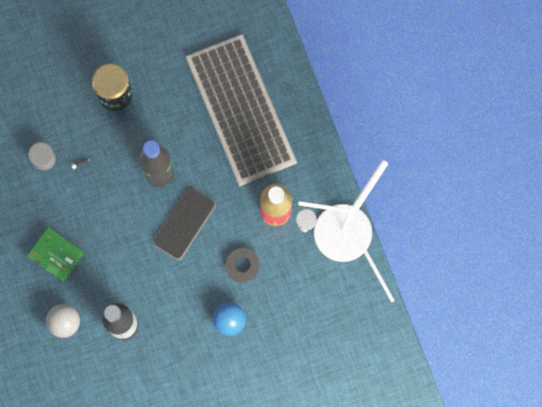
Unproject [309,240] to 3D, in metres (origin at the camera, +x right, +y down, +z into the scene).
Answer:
(0.080, 0.076, 2.911)

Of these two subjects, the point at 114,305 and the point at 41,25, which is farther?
the point at 41,25

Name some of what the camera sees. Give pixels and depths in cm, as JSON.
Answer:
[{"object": "bottle", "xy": [156, 164], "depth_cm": 276.7}]

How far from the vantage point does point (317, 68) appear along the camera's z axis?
12.946 ft

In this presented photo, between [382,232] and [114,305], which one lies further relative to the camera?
[382,232]

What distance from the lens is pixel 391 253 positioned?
12.627 ft

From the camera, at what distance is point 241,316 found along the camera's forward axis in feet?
9.27

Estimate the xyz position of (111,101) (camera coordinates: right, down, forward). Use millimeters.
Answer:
(-327, -209, 2875)

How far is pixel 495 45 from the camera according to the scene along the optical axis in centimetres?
396.3

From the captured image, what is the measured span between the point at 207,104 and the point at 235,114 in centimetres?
6.1

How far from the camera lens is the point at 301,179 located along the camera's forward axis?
9.630ft

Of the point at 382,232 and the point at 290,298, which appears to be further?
the point at 382,232

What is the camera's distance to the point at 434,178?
3.89 meters

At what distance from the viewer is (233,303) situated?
9.303 ft

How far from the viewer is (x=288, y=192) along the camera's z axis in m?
2.80

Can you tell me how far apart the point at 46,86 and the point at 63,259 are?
0.38 m

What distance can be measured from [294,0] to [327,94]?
0.952 ft

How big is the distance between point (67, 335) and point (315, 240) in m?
0.54
